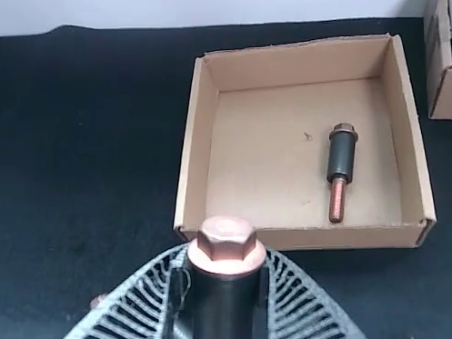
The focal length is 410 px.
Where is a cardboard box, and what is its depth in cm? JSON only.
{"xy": [266, 106], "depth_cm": 35.2}
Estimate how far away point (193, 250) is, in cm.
12.4
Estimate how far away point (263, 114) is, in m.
0.35
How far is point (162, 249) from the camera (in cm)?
30.6
